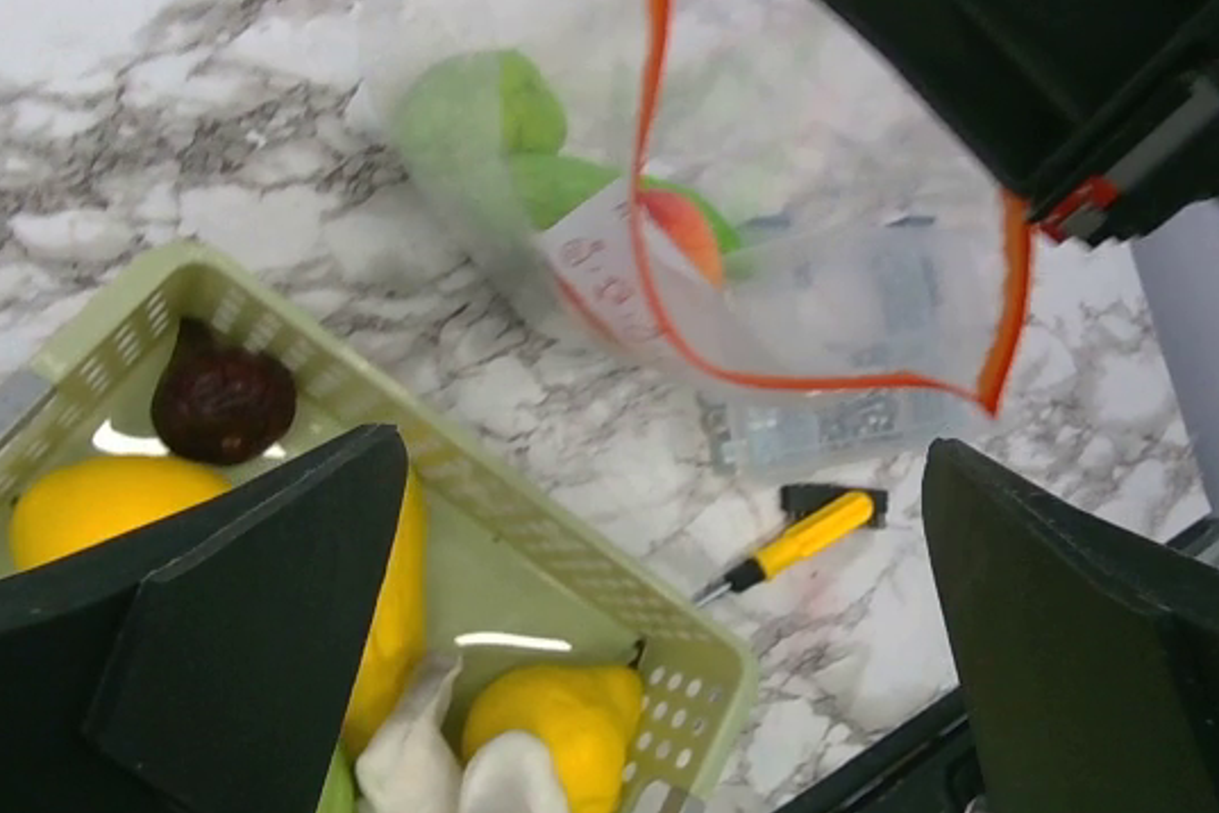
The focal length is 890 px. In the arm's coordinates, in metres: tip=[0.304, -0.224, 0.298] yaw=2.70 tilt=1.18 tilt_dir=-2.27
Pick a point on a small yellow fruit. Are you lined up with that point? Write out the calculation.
Small yellow fruit: pixel (87, 503)
Spot straight below the gripper: (336, 521)
Offset right in the picture ≈ -0.089 m
Offset up in the picture ≈ 0.002 m
Picture right, in the arm's axes = (cos(yaw), sin(yaw)) = (cos(2.70), sin(2.70)) = (-0.904, 0.427)
Picture up, in the arm's axes = (-sin(yaw), cos(yaw)) = (-0.427, -0.904)
Move = offset right × picture right + offset up × picture up = -0.089 × (-0.904, 0.427) + 0.002 × (-0.427, -0.904) = (0.080, -0.040) m
New position = tip + move = (0.304, -0.224) + (0.080, -0.040) = (0.384, -0.264) m
Distance to move = √(0.080² + (-0.040)²) = 0.089 m
Lined up (within 0.02 m)? 0.089 ≥ 0.02, so no
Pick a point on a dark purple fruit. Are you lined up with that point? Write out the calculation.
Dark purple fruit: pixel (223, 405)
Spot straight below the gripper: (336, 521)
Offset right in the picture ≈ -0.052 m
Offset up in the picture ≈ 0.040 m
Picture right, in the arm's axes = (cos(yaw), sin(yaw)) = (cos(2.70), sin(2.70)) = (-0.904, 0.427)
Picture up, in the arm's axes = (-sin(yaw), cos(yaw)) = (-0.427, -0.904)
Move = offset right × picture right + offset up × picture up = -0.052 × (-0.904, 0.427) + 0.040 × (-0.427, -0.904) = (0.030, -0.058) m
New position = tip + move = (0.304, -0.224) + (0.030, -0.058) = (0.334, -0.282) m
Distance to move = √(0.030² + (-0.058)²) = 0.065 m
Lined up (within 0.02 m)? 0.065 ≥ 0.02, so no
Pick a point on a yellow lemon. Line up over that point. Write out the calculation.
Yellow lemon: pixel (396, 646)
Spot straight below the gripper: (336, 521)
Offset right in the picture ≈ 0.018 m
Offset up in the picture ≈ -0.049 m
Picture right, in the arm's axes = (cos(yaw), sin(yaw)) = (cos(2.70), sin(2.70)) = (-0.904, 0.427)
Picture up, in the arm's axes = (-sin(yaw), cos(yaw)) = (-0.427, -0.904)
Move = offset right × picture right + offset up × picture up = 0.018 × (-0.904, 0.427) + (-0.049) × (-0.427, -0.904) = (0.005, 0.052) m
New position = tip + move = (0.304, -0.224) + (0.005, 0.052) = (0.309, -0.172) m
Distance to move = √(0.005² + 0.052²) = 0.052 m
Lined up before moving (within 0.02 m)? 0.052 ≥ 0.02, so no
